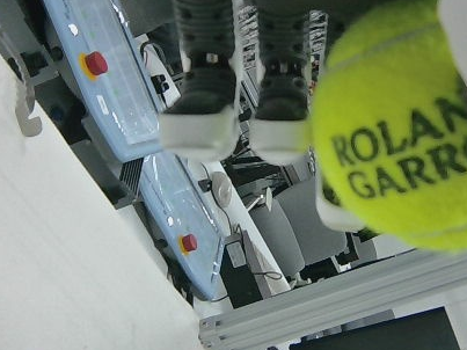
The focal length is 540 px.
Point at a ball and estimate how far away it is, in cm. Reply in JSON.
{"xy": [414, 145], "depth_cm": 10.5}
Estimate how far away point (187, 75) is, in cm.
17.5
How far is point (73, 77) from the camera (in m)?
0.665
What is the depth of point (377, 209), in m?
0.114
